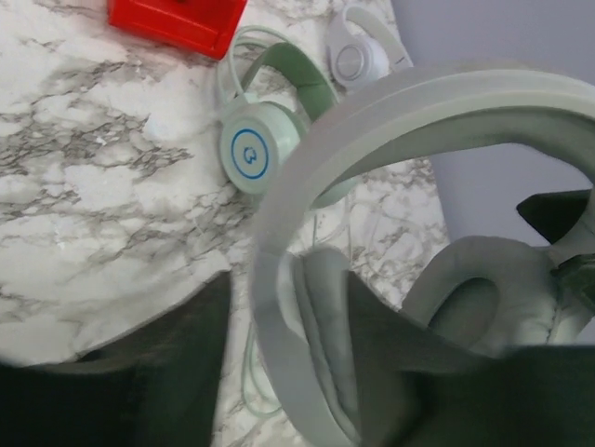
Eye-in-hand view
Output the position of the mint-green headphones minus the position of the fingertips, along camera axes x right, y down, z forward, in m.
(-0.035, -0.114, 0.242)
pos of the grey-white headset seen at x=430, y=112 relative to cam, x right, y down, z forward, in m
(0.038, -0.036, 0.125)
